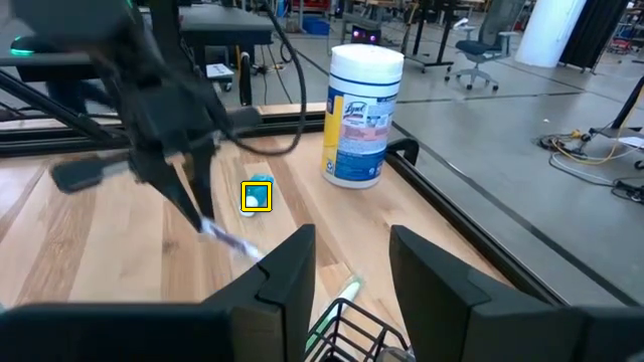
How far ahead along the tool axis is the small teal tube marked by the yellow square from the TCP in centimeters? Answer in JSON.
{"value_cm": 35.3}
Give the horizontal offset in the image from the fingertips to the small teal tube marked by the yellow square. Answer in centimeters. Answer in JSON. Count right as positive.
{"right_cm": -11.0}
